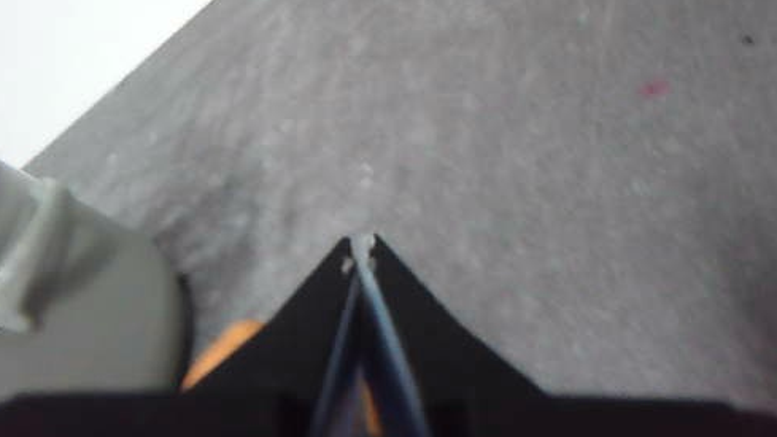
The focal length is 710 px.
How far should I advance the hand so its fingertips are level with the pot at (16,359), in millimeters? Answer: Estimated 136mm.
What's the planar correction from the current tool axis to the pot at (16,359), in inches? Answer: It's 5.8in to the left and 5.4in down in the gripper's frame.
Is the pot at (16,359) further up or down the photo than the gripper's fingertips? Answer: The pot at (16,359) is further down in the photo.
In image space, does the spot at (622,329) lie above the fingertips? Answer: No.
